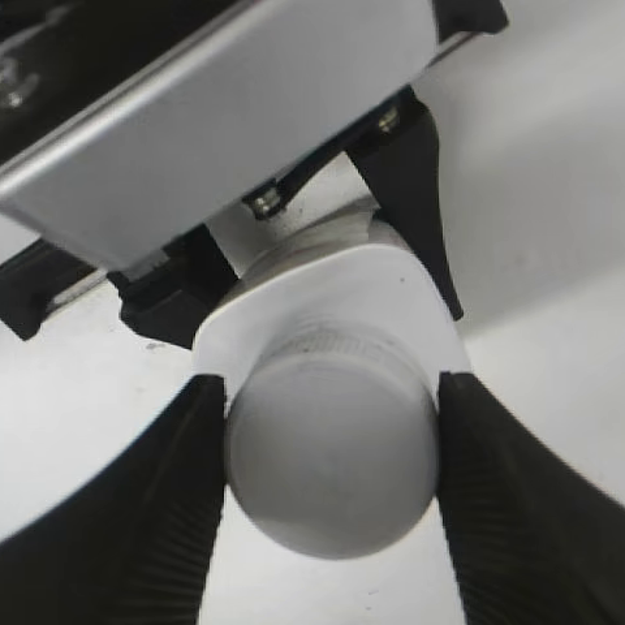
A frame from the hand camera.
(1) How big is the gap between the gripper tips and the cap at (330, 456)?
Options: 1.3 cm | 2.4 cm
Solution: 1.3 cm
